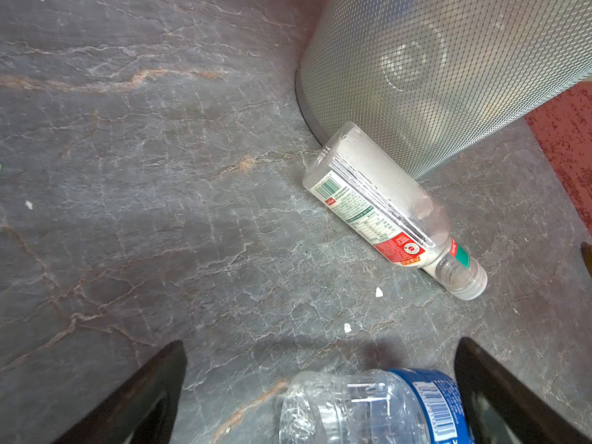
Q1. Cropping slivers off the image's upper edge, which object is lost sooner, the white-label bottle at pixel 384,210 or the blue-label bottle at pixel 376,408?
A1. The white-label bottle.

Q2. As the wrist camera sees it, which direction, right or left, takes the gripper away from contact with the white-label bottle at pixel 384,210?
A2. Left.

